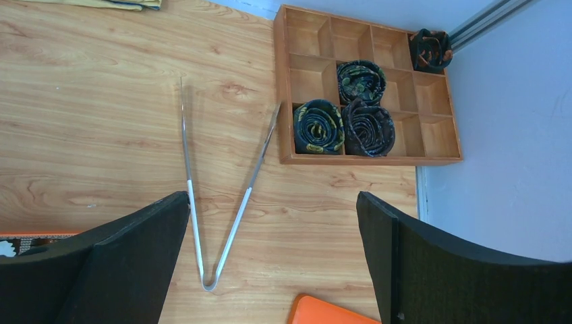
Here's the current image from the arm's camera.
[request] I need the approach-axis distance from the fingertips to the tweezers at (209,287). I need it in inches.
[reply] About 1.6 in along the axis.
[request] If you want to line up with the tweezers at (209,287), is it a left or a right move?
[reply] Left.
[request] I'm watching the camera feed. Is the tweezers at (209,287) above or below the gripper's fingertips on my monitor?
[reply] The tweezers at (209,287) appears below the gripper's fingertips in the picture.
